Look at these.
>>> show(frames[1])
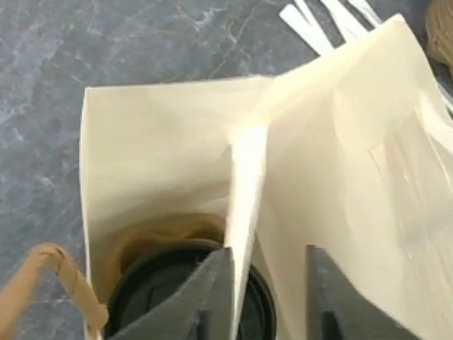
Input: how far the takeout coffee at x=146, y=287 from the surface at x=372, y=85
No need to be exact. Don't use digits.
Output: one hundred fifty-two millimetres
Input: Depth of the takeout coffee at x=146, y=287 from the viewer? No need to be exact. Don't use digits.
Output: two hundred eighty-three millimetres
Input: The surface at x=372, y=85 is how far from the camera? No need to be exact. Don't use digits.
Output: two hundred two millimetres
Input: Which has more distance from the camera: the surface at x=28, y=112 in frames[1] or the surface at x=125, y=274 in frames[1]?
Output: the surface at x=28, y=112 in frames[1]
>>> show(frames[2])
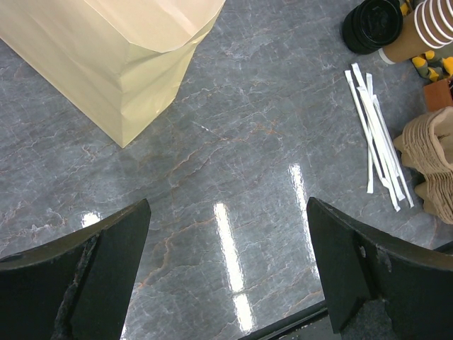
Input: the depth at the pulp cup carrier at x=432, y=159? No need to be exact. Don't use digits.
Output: four hundred eighty-two millimetres
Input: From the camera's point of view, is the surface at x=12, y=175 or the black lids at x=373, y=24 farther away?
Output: the black lids at x=373, y=24
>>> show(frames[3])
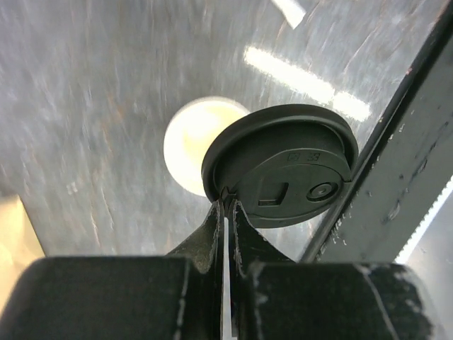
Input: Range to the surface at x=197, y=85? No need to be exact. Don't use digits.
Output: three hundred twenty-three millimetres
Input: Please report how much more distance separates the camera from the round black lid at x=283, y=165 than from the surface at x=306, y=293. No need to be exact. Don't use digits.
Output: one hundred one millimetres
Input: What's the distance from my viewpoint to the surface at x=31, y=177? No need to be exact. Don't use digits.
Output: three hundred thirty-three millimetres
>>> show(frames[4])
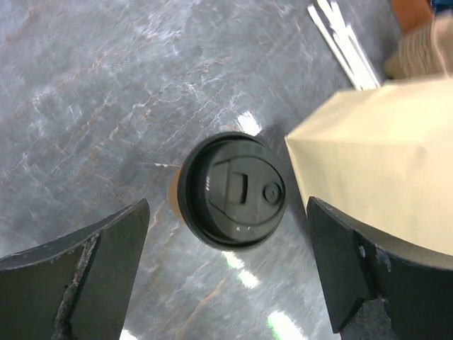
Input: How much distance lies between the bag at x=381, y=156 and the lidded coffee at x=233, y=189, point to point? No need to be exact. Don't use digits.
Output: one hundred thirteen millimetres
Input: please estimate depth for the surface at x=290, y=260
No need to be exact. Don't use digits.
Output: three hundred thirty-five millimetres
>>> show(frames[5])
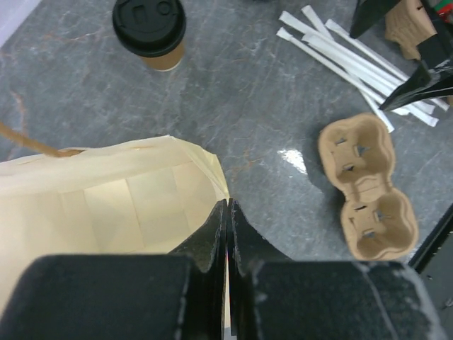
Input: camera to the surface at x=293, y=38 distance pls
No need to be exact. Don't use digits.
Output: four hundred thirty millimetres
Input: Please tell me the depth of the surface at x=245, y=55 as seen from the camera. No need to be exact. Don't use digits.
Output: four hundred thirty-two millimetres
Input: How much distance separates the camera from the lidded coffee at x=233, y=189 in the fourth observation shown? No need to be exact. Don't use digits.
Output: one hundred ninety millimetres
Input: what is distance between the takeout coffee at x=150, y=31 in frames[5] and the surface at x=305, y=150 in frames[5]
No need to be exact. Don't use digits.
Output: two hundred seventy-one millimetres
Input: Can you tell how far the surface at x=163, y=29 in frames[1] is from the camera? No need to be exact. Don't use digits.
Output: four hundred eighty-two millimetres
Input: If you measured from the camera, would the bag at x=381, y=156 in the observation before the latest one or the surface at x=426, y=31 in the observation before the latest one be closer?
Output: the bag at x=381, y=156 in the observation before the latest one
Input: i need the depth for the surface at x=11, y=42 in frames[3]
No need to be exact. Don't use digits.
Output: two hundred ninety-three millimetres
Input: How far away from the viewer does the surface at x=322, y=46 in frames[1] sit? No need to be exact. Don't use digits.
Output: five hundred millimetres
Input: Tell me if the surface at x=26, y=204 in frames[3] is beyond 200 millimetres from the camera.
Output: yes
